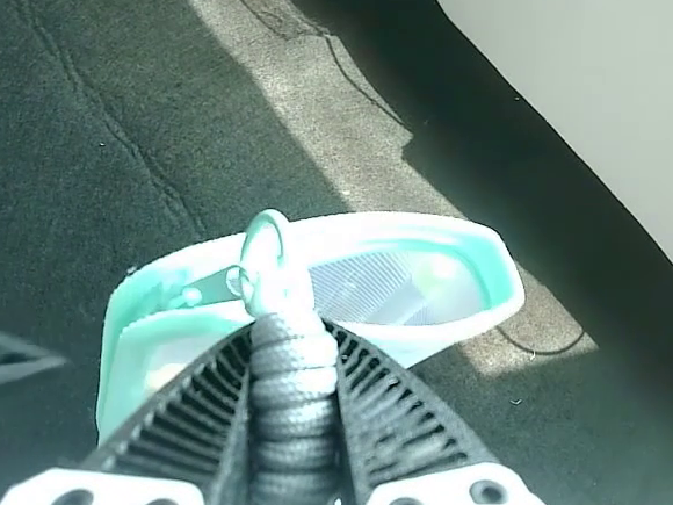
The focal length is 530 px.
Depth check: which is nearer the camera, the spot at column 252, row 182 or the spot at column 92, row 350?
the spot at column 92, row 350
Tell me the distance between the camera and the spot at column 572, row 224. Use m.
0.473 m
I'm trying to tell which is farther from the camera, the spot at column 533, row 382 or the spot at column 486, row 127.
the spot at column 486, row 127
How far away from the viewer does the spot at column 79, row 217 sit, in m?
0.366 m
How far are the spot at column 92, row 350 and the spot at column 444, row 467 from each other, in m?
0.308 m
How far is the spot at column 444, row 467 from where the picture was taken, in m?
0.086 m
